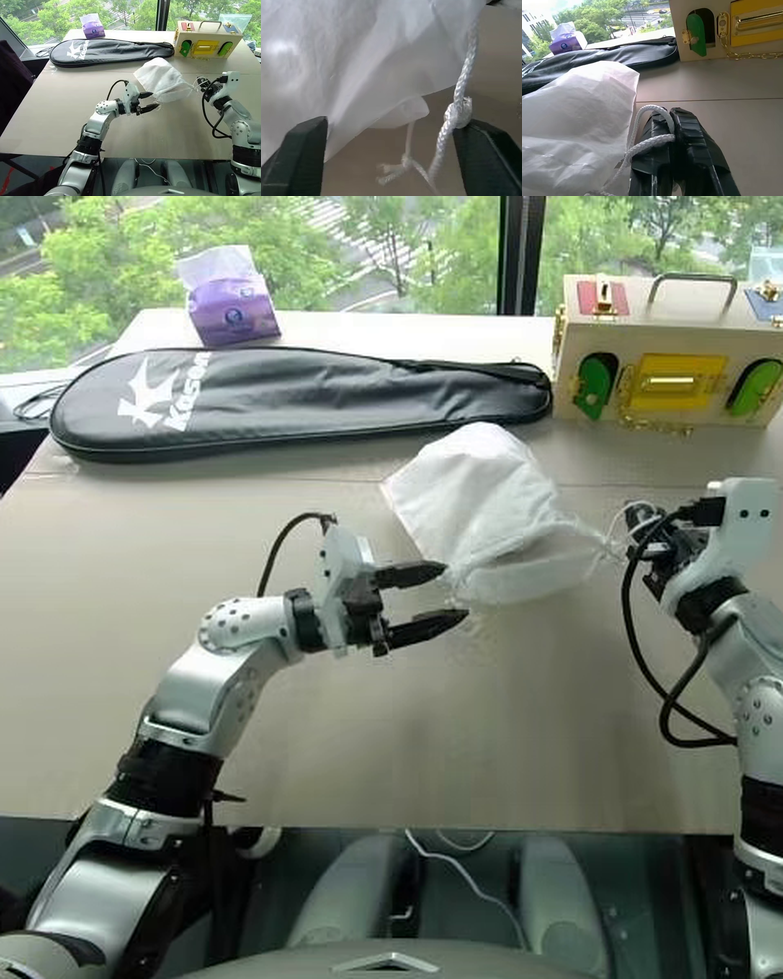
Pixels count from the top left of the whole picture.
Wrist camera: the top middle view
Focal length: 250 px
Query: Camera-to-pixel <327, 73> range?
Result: about 0.108 metres
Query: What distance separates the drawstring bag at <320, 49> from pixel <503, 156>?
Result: about 0.081 metres
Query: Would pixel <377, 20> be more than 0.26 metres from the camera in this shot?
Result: no
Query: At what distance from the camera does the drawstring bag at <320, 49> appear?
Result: about 0.109 metres
